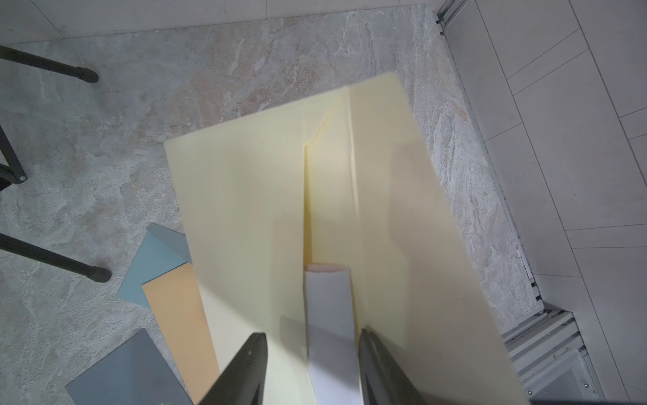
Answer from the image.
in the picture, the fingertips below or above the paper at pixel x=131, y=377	Above
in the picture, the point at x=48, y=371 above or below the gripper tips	Below
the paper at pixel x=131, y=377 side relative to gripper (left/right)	Left
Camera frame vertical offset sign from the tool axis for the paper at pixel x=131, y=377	Down
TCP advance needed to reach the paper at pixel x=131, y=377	121 millimeters
